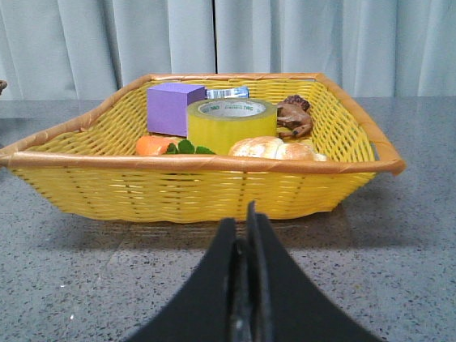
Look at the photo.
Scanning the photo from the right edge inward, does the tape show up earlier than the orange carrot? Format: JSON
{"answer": "yes"}
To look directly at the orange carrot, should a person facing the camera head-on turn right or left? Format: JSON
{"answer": "right"}
